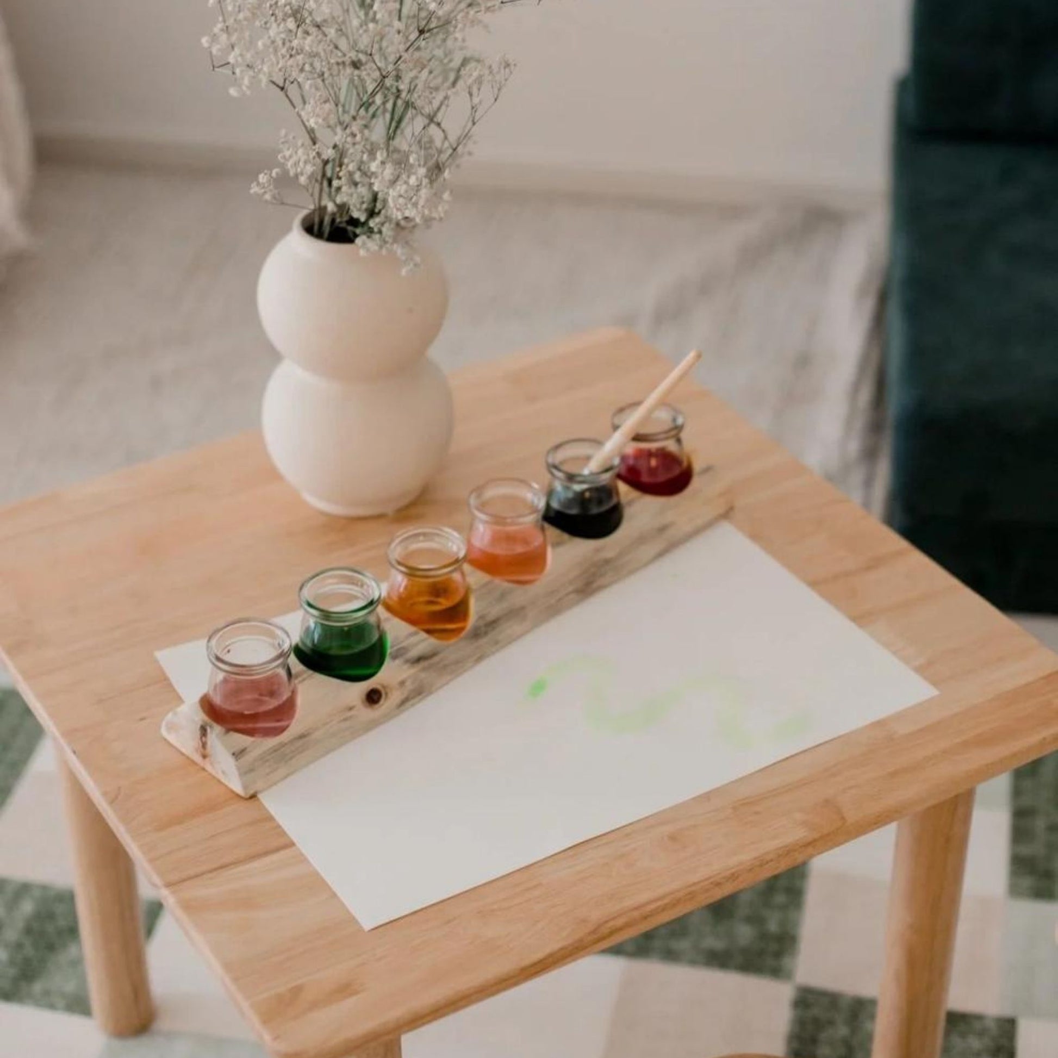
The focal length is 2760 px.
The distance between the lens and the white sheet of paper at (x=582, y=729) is 1.86m.
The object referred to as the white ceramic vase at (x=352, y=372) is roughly 0.22m long.
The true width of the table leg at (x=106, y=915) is 0.05m.
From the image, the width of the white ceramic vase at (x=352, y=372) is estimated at 0.12m.
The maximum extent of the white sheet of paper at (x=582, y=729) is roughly 0.41m.
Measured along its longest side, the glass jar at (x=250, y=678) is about 0.08m.
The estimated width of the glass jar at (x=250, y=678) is 0.05m.
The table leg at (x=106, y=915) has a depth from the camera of 2.09m.
